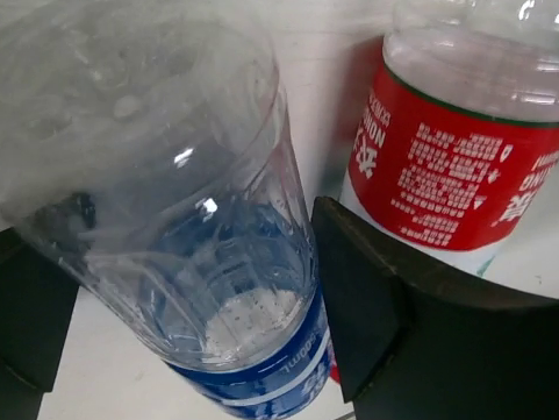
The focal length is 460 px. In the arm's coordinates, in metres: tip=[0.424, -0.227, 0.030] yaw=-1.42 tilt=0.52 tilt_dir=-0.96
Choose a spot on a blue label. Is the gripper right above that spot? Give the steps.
Blue label: at (270, 390)
Going straight down, the gripper lands at: (200, 204)
Offset right in the image ≈ 0.003 m
Offset up in the image ≈ -0.047 m
Image right, in the arm's axes = (cos(yaw), sin(yaw)) = (cos(-1.42), sin(-1.42)) = (0.150, -0.989)
Image up, in the arm's axes = (-sin(yaw), cos(yaw)) = (0.989, 0.150)
Move = offset right × image right + offset up × image up = 0.003 × (0.150, -0.989) + (-0.047) × (0.989, 0.150) = (-0.046, -0.010) m
New position = tip + move = (0.424, -0.227) + (-0.046, -0.010) = (0.378, -0.237) m
Length of the move = √((-0.046)² + (-0.010)²) = 0.047 m
Lined up (within 0.02 m)? 0.047 ≥ 0.02, so no
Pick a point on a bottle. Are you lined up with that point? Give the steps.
Bottle: at (479, 99)
Going straight down, the gripper lands at: (200, 204)
Offset right in the image ≈ 0.072 m
Offset up in the image ≈ 0.039 m
Image right, in the arm's axes = (cos(yaw), sin(yaw)) = (cos(-1.42), sin(-1.42)) = (0.150, -0.989)
Image up, in the arm's axes = (-sin(yaw), cos(yaw)) = (0.989, 0.150)
Move = offset right × image right + offset up × image up = 0.072 × (0.150, -0.989) + 0.039 × (0.989, 0.150) = (0.049, -0.065) m
New position = tip + move = (0.424, -0.227) + (0.049, -0.065) = (0.473, -0.292) m
Length of the move = √(0.049² + (-0.065)²) = 0.081 m
Lined up (within 0.02 m)? 0.081 ≥ 0.02, so no
